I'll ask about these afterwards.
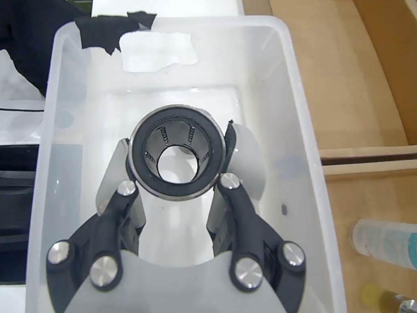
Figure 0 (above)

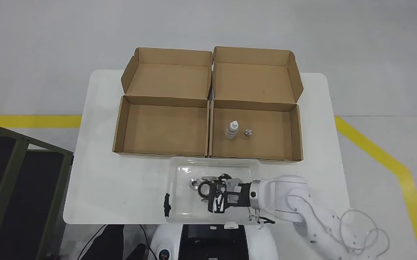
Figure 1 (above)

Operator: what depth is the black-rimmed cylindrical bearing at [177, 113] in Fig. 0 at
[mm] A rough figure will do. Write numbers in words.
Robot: one hundred eleven millimetres
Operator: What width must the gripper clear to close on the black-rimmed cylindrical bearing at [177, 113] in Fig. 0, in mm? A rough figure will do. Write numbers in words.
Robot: fifty-one millimetres
